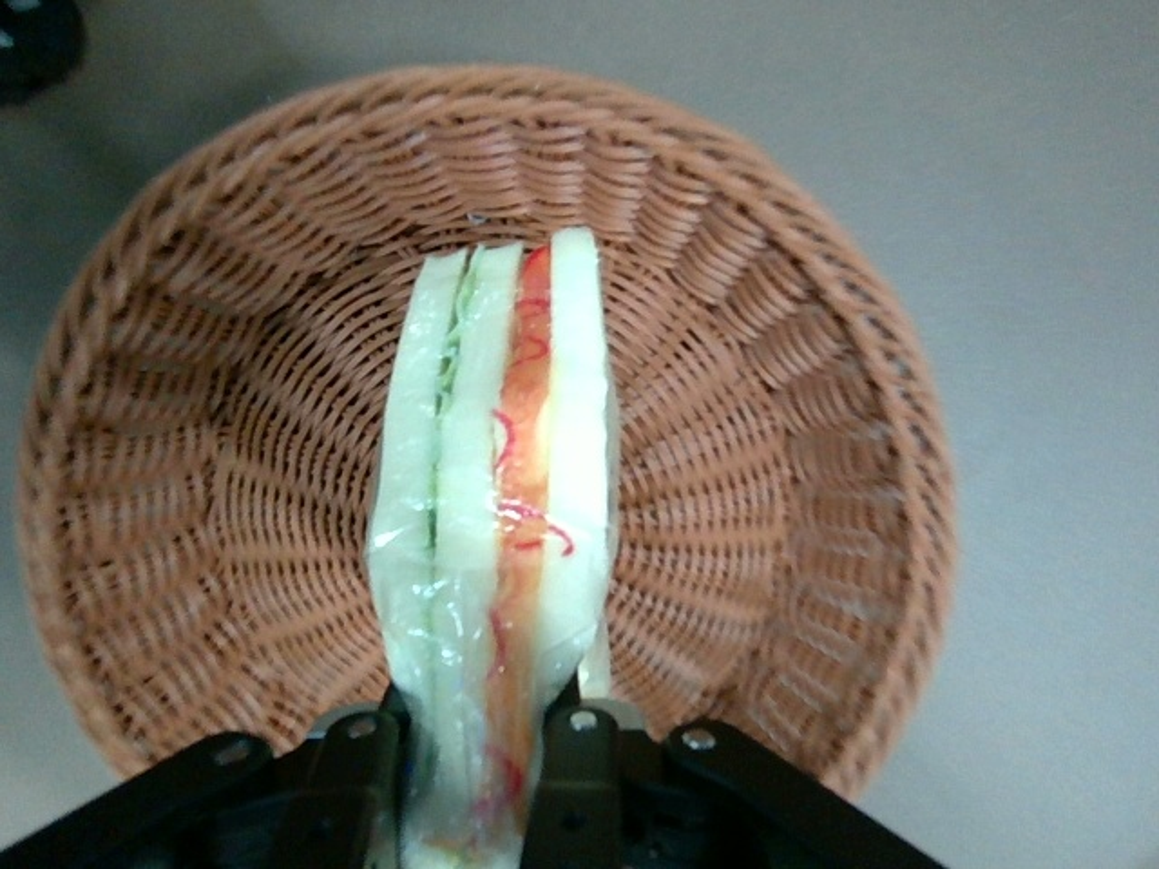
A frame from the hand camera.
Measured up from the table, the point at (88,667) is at 5.2 cm.
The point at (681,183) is 4.8 cm above the table.
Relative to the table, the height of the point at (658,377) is 1.6 cm.
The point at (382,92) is 5.4 cm above the table.
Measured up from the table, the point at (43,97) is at 0.0 cm.
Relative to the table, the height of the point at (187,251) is 4.7 cm.
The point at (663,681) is 1.5 cm above the table.
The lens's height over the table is 26.4 cm.
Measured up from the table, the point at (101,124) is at 0.0 cm.
